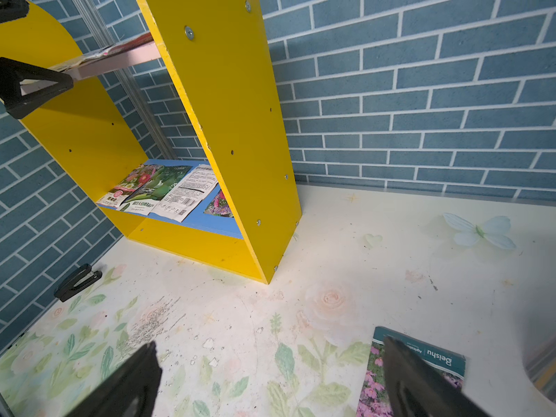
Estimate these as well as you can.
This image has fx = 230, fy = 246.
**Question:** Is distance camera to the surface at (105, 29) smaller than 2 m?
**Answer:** yes

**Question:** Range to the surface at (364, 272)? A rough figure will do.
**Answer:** The scene depth at the surface at (364, 272) is 0.46 m.

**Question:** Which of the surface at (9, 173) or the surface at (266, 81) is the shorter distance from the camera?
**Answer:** Between the surface at (266, 81) and the surface at (9, 173), the nearer to the camera turns out to be the surface at (266, 81).

